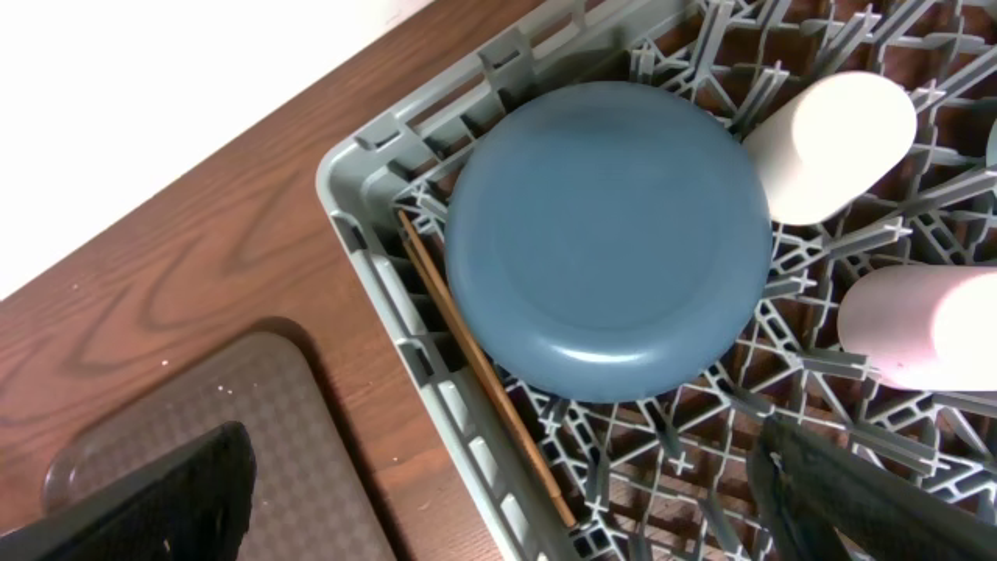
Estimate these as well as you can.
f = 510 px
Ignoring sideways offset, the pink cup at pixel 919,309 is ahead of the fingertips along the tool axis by 15cm.
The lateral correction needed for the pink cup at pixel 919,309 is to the right.
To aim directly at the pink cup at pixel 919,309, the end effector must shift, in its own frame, down.
